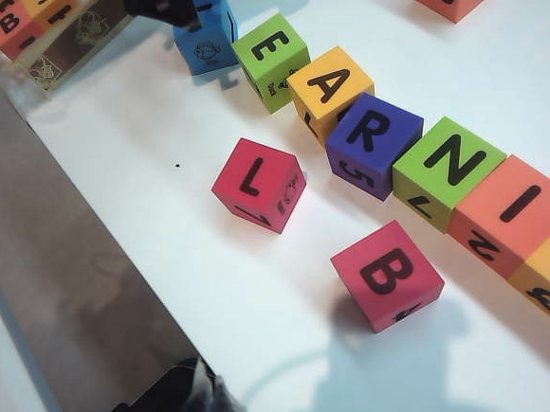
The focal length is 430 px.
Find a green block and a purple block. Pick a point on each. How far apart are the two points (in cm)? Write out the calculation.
Green block: at (441, 170), depth: about 28.7 cm
Purple block: at (375, 132), depth: about 31.1 cm
Gap in the image plane: about 4.7 cm
Depth gap = 31.1 - 28.7 = 2.4 cm
Distance = sqrt(gap in the image plane^2 + depth gap^2) = sqrt(4.7^2 + 2.4^2) = 5.3 cm
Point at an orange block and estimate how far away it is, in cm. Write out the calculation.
Pixel: (329, 84)
Opposite edges: (301, 117), (356, 64)
Size in the image = sqrt((356 - 301)^2 + (117 - 64)^2) = 76 px
True size: about 5.9 cm
Depth = focal length * true size / size in the image = 430 * 5.9 / 76 = 33.4 cm
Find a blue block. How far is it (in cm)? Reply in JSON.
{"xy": [205, 47], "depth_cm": 41.7}
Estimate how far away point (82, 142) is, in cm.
46.6
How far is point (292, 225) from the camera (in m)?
0.360
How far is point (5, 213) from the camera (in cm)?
155.3
